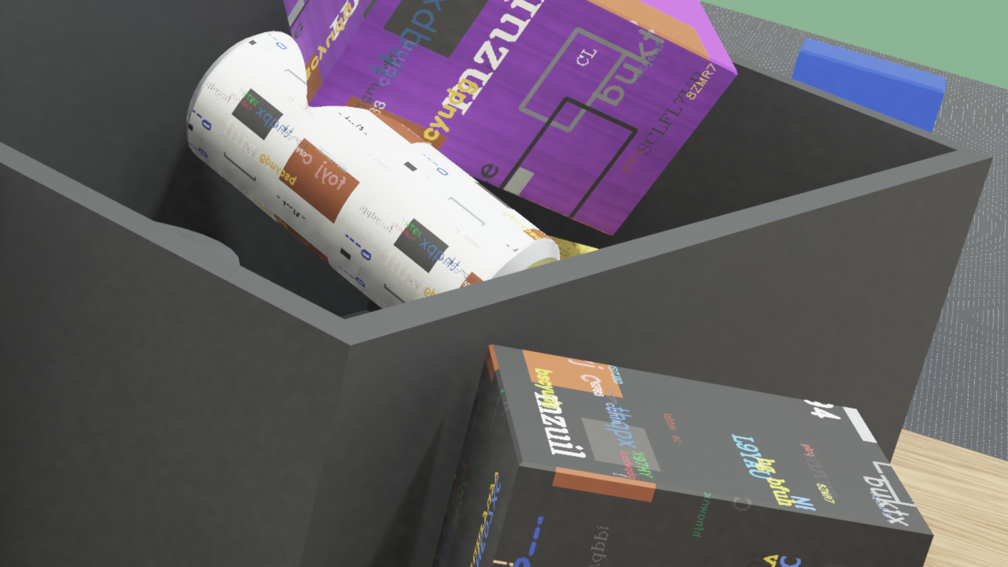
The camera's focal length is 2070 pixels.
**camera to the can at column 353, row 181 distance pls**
67.8 centimetres.

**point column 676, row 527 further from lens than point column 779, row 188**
No.

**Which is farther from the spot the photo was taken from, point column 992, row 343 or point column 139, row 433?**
Point column 992, row 343.

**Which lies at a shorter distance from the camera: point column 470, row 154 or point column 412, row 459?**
Point column 412, row 459.

